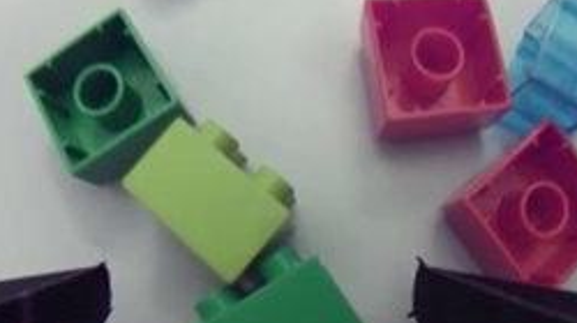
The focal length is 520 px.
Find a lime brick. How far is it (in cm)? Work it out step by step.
Position in the image: (222, 206)
Endpoints: (155, 141), (266, 242)
Size in pixels = sqrt((266 - 155)^2 + (242 - 141)^2) = 150 px
Real size: about 3.1 cm
Distance = focal length * real size / size in pixels = 520 * 3.1 / 150 = 10.7 cm
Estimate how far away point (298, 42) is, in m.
0.14
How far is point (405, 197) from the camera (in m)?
0.13
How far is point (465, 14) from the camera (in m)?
0.12
